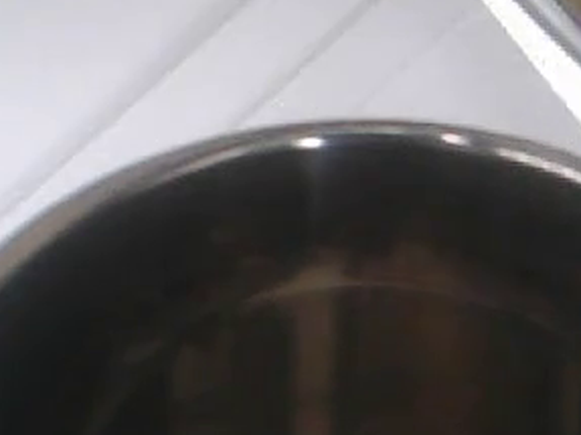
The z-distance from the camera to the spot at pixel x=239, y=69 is 29.6 inches.
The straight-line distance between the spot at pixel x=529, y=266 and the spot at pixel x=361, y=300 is 0.8 inches.
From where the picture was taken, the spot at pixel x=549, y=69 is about 13.9 inches away.
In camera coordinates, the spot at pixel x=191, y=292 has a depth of 4.4 inches.
